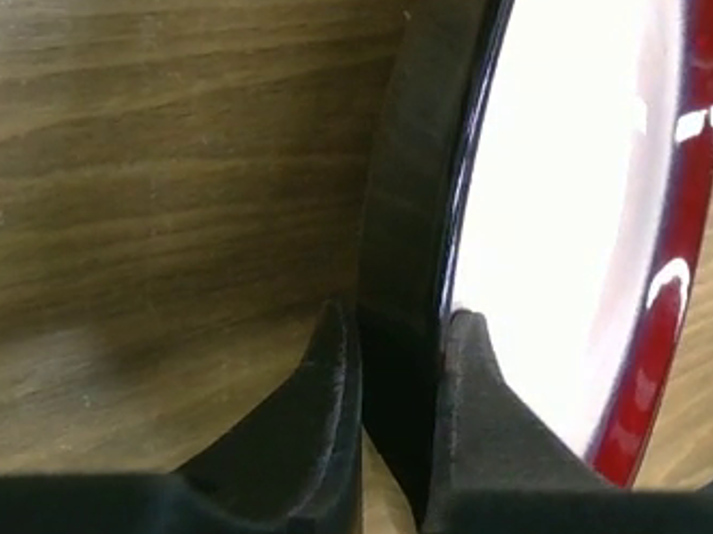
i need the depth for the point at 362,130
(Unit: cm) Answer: 19.9
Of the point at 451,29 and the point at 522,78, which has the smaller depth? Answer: point at 451,29
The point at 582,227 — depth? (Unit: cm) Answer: 23.8
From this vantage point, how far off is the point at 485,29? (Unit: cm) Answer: 11.9
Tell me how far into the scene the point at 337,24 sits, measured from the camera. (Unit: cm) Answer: 18.7
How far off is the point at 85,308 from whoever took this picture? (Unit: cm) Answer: 17.1
